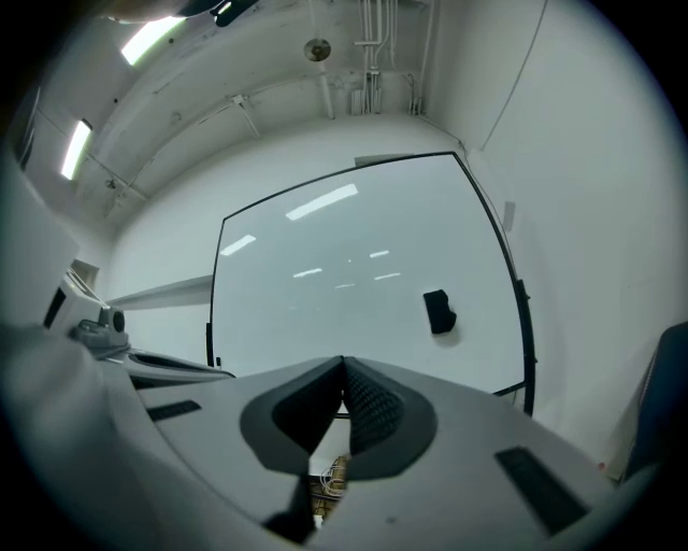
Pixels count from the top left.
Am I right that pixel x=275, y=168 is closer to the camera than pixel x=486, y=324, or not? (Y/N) N.
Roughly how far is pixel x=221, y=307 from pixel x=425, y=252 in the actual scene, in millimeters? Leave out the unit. 833
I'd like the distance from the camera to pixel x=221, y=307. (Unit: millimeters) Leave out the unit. 614
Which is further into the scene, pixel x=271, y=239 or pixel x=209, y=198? pixel x=209, y=198
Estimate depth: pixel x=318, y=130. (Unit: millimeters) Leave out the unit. 1237
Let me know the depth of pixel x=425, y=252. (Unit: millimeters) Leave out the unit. 462
